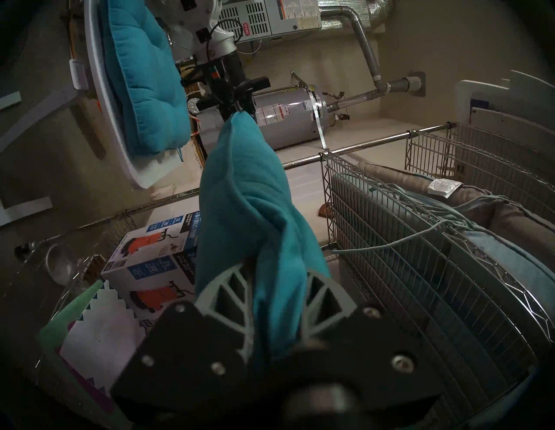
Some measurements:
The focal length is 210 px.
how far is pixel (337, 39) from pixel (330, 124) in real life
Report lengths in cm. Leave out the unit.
113
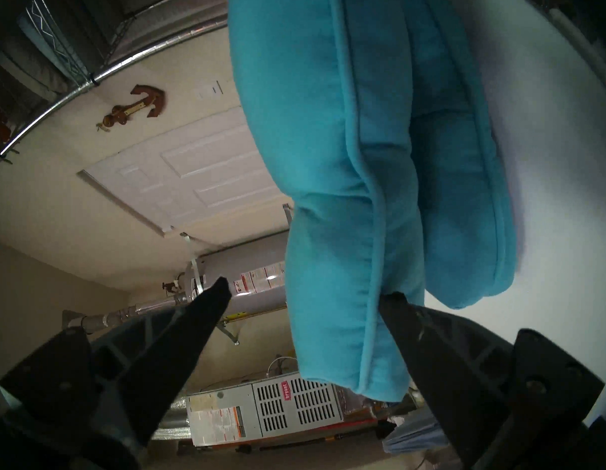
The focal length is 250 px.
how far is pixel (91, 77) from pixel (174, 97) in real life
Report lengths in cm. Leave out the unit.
64
